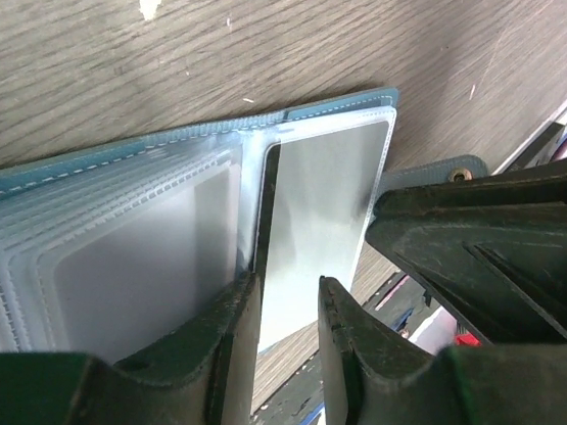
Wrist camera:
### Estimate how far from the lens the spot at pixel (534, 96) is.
Depth: 30.9 centimetres.

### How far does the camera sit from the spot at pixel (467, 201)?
About 17.1 centimetres from the camera.

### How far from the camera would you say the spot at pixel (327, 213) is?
The camera is 15.9 centimetres from the spot at pixel (327, 213).

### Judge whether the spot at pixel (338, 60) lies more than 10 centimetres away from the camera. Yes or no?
Yes.

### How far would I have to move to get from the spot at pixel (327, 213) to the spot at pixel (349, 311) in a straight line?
I'd say 6.1 centimetres.

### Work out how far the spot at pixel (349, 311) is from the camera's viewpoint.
I'd estimate 10.3 centimetres.

